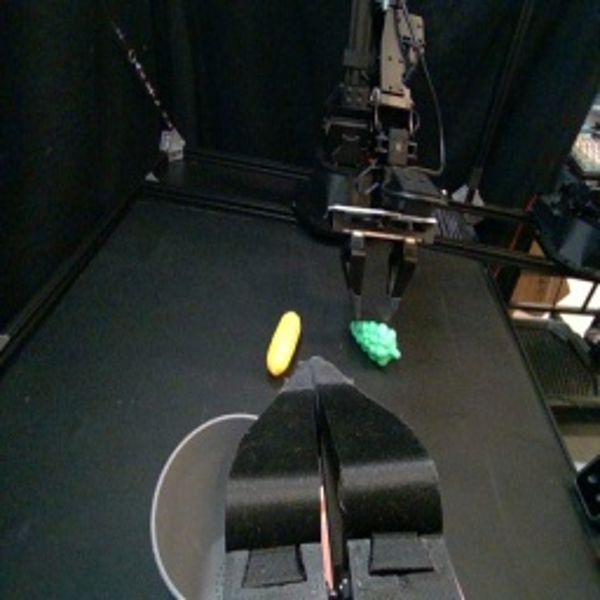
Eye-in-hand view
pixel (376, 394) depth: 0.56 metres.
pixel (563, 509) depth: 0.46 metres.
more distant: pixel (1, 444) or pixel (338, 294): Pixel (338, 294).
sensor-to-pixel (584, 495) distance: 0.48 metres.
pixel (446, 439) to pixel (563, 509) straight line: 0.15 metres.
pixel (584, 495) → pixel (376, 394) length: 0.28 metres.
